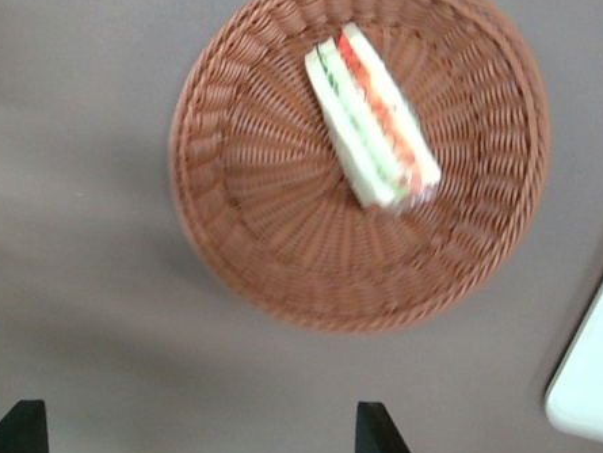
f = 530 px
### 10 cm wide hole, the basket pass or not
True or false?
False

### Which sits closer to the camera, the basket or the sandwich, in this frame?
sandwich

